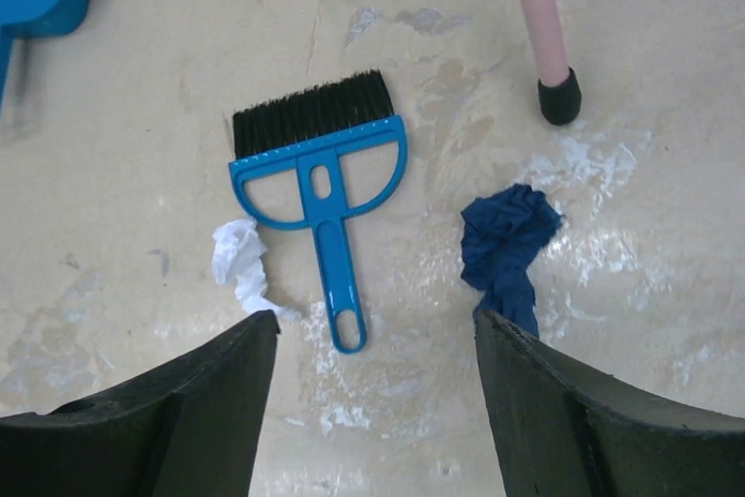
Splitting the picture with one vertical line so the blue dustpan at (x=0, y=20) and the blue brush at (x=332, y=120) land on different sides, which side gets the blue dustpan at (x=0, y=20): right or left?
Options: left | right
=> left
Which word wrongly describes where the blue dustpan at (x=0, y=20) is relative to the blue brush at (x=332, y=120), right or left?
Options: left | right
=> right
If the picture were flipped upside down, would the blue brush at (x=332, y=120) be above the blue dustpan at (x=0, y=20)?
Options: yes | no
=> yes
Taking image rows numbered from the top, is the row of the blue dustpan at (x=0, y=20) minus the row of the blue brush at (x=332, y=120) positive or negative?
Options: negative | positive
=> negative
